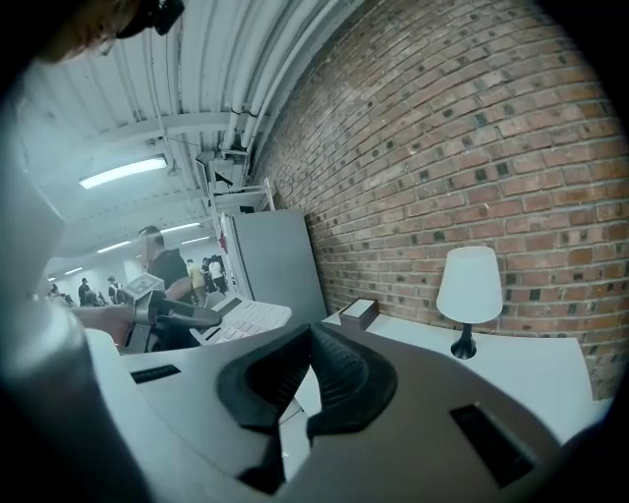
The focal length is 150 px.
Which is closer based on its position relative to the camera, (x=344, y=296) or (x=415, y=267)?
(x=415, y=267)

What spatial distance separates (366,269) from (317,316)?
1.824 ft

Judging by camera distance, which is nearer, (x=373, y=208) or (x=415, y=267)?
(x=415, y=267)

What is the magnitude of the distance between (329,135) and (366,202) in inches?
19.14

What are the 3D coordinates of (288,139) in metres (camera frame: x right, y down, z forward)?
(-0.210, -0.960, 1.123)

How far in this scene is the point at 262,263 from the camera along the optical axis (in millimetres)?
889

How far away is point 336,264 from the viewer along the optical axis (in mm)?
1006

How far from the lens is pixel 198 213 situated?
3000 millimetres

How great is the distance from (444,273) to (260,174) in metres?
2.170

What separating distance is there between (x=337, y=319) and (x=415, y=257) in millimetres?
554

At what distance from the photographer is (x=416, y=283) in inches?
22.51

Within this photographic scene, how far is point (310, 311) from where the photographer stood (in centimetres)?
104.3

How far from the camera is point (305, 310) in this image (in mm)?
1020

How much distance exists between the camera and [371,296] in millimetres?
805

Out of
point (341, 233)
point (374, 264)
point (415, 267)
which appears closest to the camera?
point (415, 267)

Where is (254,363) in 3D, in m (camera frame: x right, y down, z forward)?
(-0.024, 0.048, 0.051)

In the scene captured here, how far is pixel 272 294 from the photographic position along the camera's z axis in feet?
2.971

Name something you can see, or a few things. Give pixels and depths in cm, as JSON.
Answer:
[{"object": "calculator", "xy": [243, 320], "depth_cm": 22.2}]
